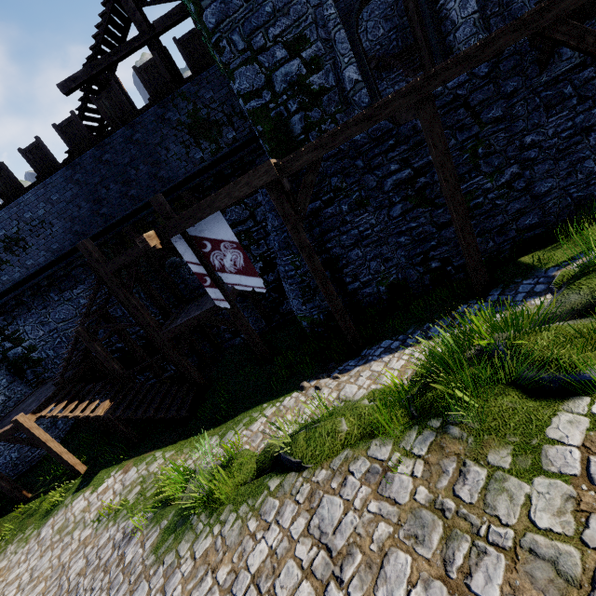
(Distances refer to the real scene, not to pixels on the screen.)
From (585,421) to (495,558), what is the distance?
1470mm

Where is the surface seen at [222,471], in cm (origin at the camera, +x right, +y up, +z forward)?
(-143, -328, 563)

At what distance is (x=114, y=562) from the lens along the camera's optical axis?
638 cm

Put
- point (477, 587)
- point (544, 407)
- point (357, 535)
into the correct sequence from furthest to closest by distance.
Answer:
point (357, 535) > point (544, 407) > point (477, 587)

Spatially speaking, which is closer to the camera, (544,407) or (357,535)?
(544,407)

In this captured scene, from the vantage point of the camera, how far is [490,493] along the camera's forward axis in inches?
111

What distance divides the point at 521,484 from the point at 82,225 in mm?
15693

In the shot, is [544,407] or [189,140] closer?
[544,407]

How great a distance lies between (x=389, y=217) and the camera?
32.2 ft

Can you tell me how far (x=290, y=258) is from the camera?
1021 cm

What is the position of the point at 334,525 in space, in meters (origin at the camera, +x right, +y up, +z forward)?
(0.44, -2.74, 3.58)

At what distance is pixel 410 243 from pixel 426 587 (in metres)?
8.94

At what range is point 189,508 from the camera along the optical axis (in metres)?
5.96

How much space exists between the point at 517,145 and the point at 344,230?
5.64 m

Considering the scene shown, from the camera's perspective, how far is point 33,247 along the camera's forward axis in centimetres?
1292

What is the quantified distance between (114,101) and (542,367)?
51.4 feet

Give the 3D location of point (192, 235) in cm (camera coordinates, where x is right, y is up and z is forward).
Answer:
(-300, 178, 845)

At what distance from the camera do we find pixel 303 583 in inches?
131

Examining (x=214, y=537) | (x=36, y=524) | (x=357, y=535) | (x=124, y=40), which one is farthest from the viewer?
(x=124, y=40)

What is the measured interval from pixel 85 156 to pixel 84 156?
36 millimetres

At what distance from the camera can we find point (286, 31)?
8.55 meters

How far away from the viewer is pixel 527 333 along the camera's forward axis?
375cm

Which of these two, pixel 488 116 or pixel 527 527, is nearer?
pixel 527 527
